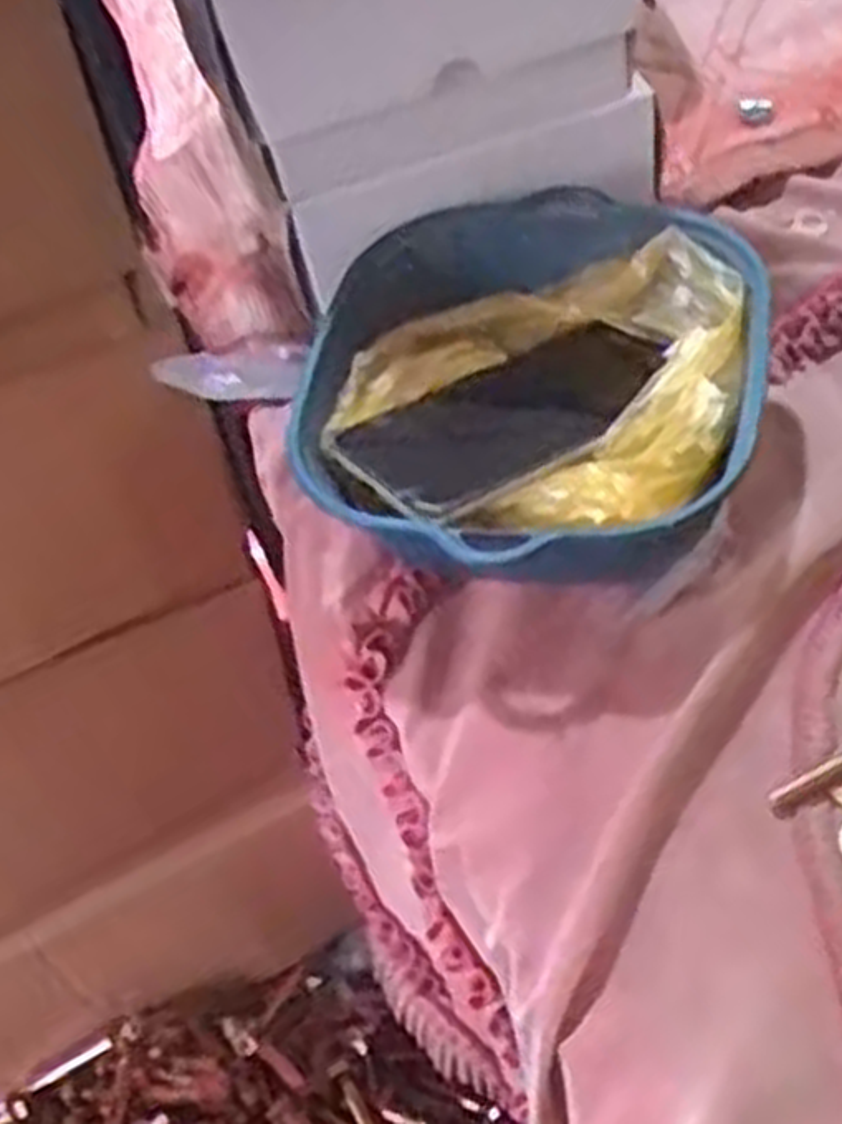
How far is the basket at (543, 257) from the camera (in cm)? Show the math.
Opposite edges: (290, 403), (765, 403)
True size ≈ 20.5 cm
Apparent size = 765 - 290 = 475 px
Focal length ≈ 1300 px
Depth = focal length * true size / apparent size = 1300 * 20.5 / 475 = 56.1 cm
